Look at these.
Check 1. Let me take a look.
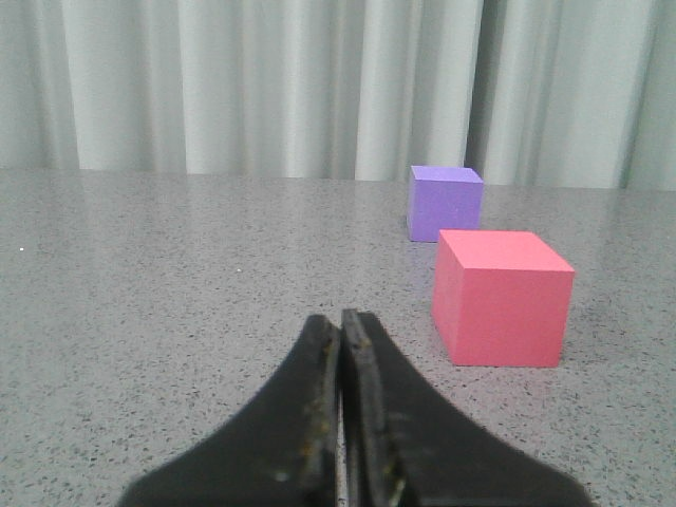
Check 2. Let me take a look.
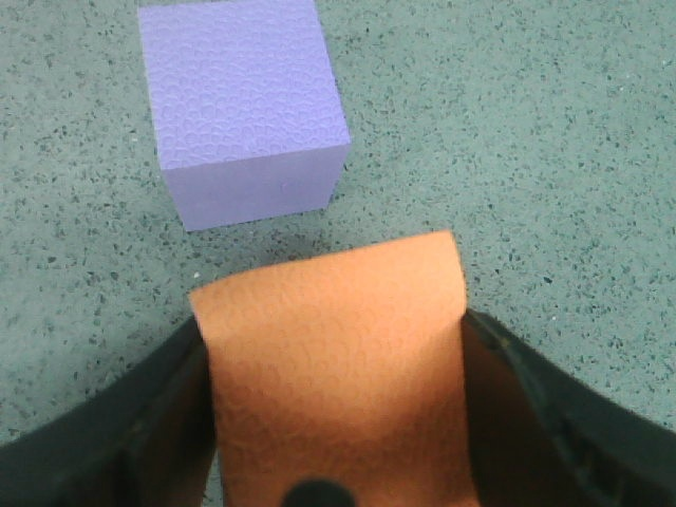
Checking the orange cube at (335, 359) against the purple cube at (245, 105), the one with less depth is the orange cube.
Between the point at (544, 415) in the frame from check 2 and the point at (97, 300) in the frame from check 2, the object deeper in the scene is the point at (97, 300) in the frame from check 2.
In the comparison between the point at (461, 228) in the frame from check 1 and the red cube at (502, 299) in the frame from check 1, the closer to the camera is the red cube at (502, 299) in the frame from check 1.
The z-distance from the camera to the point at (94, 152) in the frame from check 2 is 21 cm.
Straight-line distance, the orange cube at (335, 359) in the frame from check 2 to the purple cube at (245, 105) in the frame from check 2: 9 cm.
